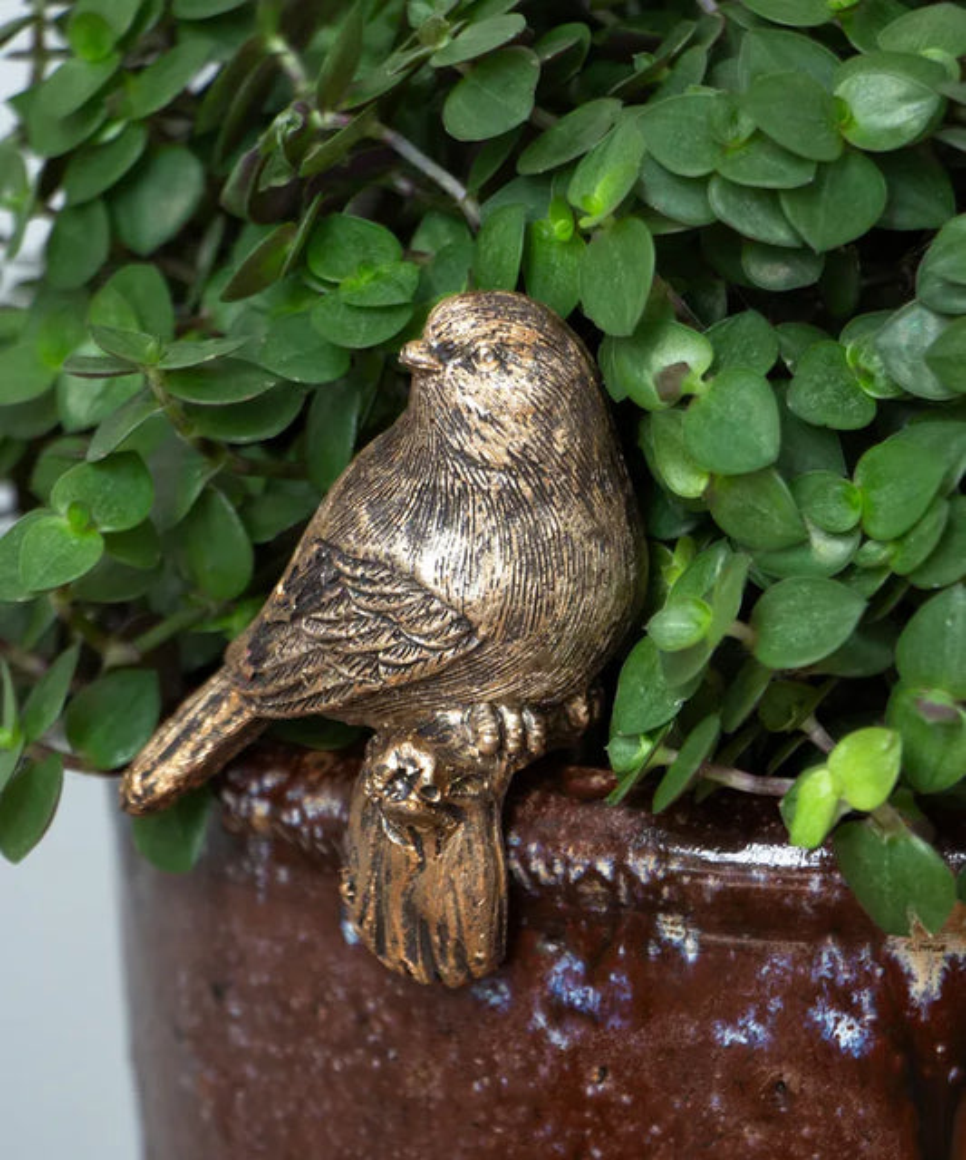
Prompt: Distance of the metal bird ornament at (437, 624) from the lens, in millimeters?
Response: 390 millimeters

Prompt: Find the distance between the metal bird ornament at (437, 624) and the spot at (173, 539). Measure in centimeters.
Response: 7.6 centimeters

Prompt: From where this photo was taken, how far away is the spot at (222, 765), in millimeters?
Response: 430 millimeters

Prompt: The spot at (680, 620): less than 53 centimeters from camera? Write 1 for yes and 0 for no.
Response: 1

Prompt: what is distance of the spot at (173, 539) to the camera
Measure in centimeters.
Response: 44.8 centimeters

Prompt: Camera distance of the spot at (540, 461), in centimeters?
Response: 39.4 centimeters

